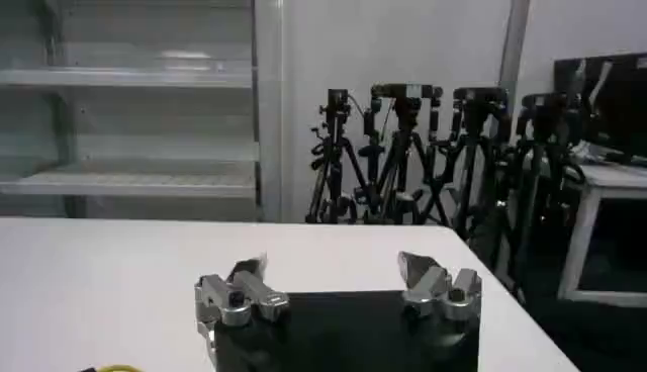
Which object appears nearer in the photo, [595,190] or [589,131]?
[595,190]

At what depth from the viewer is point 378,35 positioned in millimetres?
1542

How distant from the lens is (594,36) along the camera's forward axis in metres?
1.560

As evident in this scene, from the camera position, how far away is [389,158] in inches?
49.60

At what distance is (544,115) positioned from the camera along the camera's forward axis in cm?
123.4

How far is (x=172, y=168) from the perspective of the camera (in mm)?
1347

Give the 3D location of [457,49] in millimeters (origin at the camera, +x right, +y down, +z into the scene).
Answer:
(615, -679, 1578)

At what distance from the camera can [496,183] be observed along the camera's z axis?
47.40 inches

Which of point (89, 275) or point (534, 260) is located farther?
point (534, 260)

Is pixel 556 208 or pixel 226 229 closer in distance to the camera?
pixel 226 229

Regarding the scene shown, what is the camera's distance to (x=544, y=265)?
4.458ft

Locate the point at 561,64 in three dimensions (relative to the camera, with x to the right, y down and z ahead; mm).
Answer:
(1101, -603, 1559)

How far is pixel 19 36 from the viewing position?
4.046 feet

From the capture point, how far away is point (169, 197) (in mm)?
1500

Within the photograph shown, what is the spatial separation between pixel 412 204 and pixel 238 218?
762 mm

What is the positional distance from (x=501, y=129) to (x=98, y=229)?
3.851 ft

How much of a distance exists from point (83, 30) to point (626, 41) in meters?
2.429

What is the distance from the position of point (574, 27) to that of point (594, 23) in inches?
3.65

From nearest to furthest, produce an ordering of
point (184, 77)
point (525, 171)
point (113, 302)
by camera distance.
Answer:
point (113, 302) → point (184, 77) → point (525, 171)

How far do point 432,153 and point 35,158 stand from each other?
61.85 inches

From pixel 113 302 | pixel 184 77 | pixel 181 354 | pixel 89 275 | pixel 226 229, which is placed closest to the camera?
pixel 181 354

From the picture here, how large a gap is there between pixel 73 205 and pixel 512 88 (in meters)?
2.108

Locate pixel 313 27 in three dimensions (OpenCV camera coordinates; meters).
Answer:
(-0.063, -0.745, 1.511)
